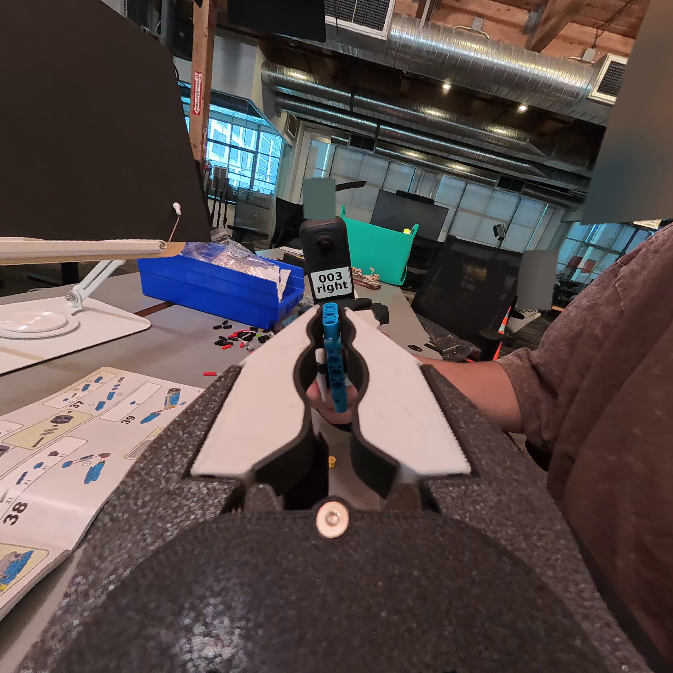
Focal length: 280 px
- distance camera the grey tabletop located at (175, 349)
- 0.416m
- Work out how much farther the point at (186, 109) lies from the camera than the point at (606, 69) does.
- 2.126m
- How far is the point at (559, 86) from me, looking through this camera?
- 2.761m
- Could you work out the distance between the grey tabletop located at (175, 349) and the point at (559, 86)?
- 4.175m
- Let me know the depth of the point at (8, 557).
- 0.160m
